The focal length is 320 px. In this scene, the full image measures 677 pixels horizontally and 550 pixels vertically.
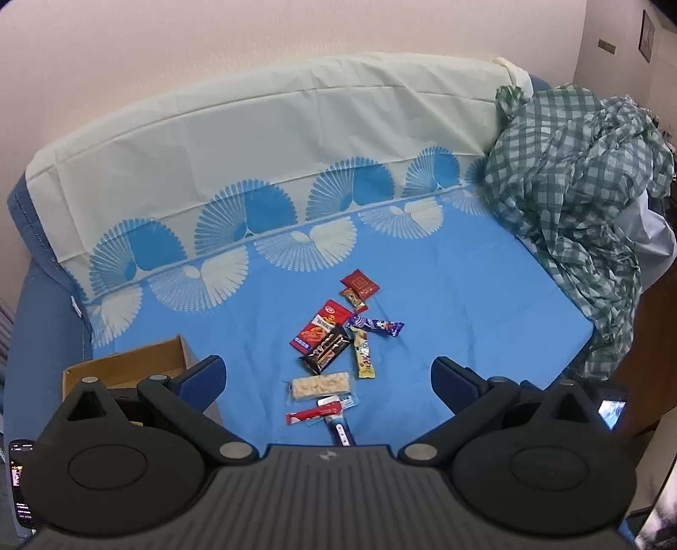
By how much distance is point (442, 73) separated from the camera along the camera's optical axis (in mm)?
745

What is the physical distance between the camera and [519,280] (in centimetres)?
75.4

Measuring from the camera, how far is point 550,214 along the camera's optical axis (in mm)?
719

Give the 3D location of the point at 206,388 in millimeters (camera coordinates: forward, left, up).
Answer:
(115, 50, -42)

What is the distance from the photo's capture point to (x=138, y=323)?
0.668m

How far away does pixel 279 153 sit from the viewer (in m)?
0.700

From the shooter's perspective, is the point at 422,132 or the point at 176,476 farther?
the point at 422,132

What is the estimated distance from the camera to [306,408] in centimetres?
55.6

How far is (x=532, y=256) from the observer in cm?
81.3

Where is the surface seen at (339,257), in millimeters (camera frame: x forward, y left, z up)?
(803, -23, 65)

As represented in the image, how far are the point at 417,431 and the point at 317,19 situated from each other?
98.6cm

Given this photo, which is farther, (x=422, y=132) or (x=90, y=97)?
(x=422, y=132)

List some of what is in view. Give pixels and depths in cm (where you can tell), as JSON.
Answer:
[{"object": "phone screen", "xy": [19, 480]}, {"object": "purple wrapper", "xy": [375, 326], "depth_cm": 65.2}, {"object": "snack wrappers", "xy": [334, 351], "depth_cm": 62.5}, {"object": "red packet", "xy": [359, 284], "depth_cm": 73.8}]

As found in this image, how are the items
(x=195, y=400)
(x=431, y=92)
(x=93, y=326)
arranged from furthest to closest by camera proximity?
(x=431, y=92) → (x=93, y=326) → (x=195, y=400)

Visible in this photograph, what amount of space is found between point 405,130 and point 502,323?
58.0cm

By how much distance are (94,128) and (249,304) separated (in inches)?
21.84

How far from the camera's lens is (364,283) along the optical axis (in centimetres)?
74.0

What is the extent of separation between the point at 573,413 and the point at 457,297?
69.3cm
